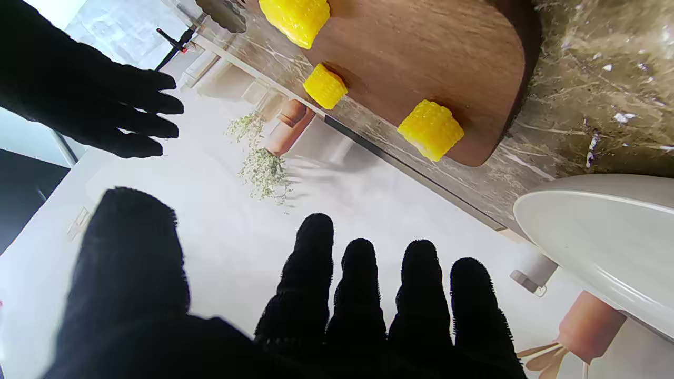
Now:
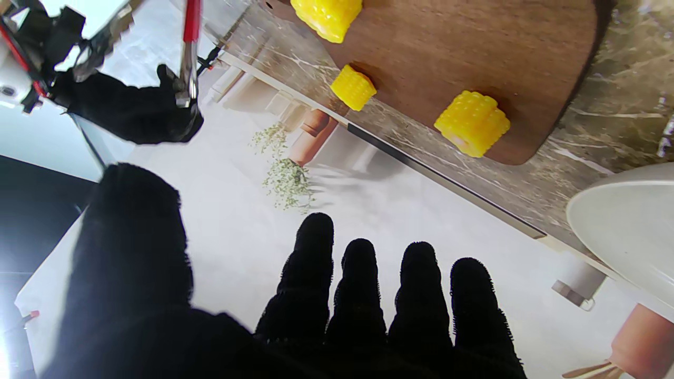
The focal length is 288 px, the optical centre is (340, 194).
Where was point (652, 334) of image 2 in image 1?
[595, 318]
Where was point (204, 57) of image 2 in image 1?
[177, 38]
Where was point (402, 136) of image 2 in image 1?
[375, 132]
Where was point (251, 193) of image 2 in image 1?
[227, 183]
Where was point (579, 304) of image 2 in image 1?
[533, 291]
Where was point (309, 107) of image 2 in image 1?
[286, 96]
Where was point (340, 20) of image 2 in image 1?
[308, 28]
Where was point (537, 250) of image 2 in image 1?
[499, 242]
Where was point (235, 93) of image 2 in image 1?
[210, 78]
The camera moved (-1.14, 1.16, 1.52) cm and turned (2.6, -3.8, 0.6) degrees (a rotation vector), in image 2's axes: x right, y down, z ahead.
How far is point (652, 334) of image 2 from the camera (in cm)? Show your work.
In image 1: (595, 318)
Lens distortion: too large to triangulate
Depth by eye ≈ 41.6 cm
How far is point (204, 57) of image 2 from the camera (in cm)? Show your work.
In image 1: (177, 38)
Lens distortion: small
With the camera's turn undone = (177, 38) rotated by (-2.6, 3.8, -0.6) degrees = (203, 61)
Disparity in y = 61 - 57 = 4 px, too small to triangulate
Depth by eye ≈ 103.0 cm
